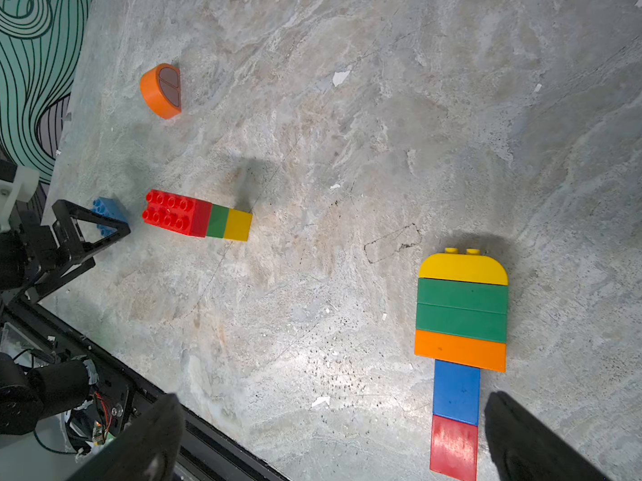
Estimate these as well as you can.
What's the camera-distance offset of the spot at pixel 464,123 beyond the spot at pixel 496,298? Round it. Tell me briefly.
That's about 5 centimetres.
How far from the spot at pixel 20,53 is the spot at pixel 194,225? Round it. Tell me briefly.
Estimated: 59 centimetres.
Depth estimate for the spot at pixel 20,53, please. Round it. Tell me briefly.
56 centimetres.
